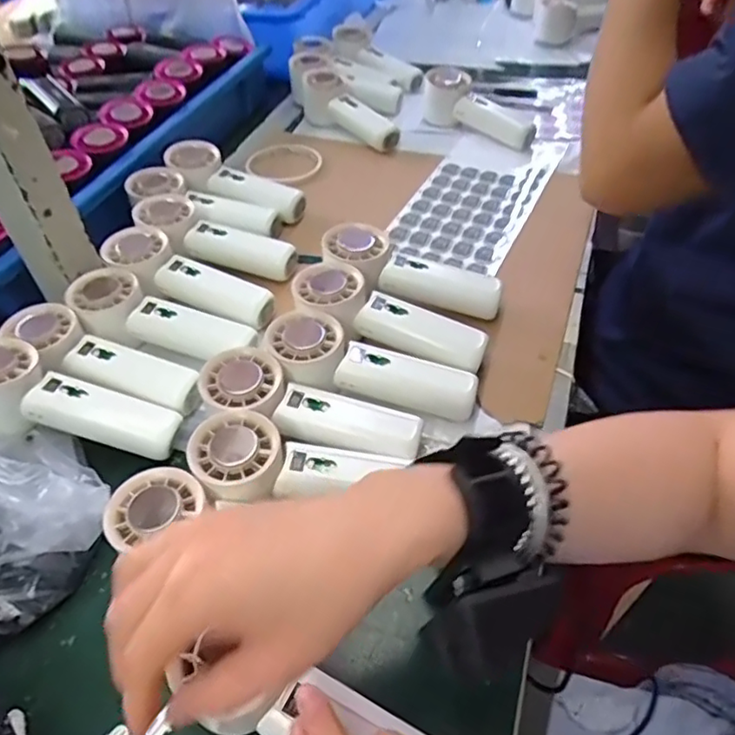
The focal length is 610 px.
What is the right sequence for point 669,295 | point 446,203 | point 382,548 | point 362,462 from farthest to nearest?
point 446,203 → point 669,295 → point 362,462 → point 382,548

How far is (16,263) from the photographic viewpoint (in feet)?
1.698

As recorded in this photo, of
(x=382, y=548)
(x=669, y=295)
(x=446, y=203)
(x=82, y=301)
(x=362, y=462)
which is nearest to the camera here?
(x=382, y=548)

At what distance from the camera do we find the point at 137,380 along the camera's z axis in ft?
1.511

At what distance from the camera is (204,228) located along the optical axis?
1.895 feet

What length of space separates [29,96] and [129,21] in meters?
0.301

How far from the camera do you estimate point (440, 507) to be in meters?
0.253

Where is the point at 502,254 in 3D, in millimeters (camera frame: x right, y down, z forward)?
(130, -108, 585)

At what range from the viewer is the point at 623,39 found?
554mm

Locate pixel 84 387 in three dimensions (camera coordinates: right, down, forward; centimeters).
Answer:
(-20.2, 1.4, 43.6)

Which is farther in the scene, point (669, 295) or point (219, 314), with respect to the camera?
point (669, 295)

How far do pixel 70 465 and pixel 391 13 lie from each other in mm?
1022

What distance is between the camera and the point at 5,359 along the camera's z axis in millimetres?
430

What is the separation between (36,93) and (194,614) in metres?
0.663

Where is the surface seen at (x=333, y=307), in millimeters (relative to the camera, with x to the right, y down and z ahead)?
(-27, -46, 472)

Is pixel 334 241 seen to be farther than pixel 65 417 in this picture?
Yes

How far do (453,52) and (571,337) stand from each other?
0.702m

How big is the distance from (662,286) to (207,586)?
0.532m

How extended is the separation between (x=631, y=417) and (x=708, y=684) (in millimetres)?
275

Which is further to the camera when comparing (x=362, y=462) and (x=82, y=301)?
(x=82, y=301)

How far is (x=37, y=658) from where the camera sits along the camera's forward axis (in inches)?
13.93

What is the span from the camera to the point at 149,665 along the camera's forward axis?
228mm

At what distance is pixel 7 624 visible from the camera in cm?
35.3
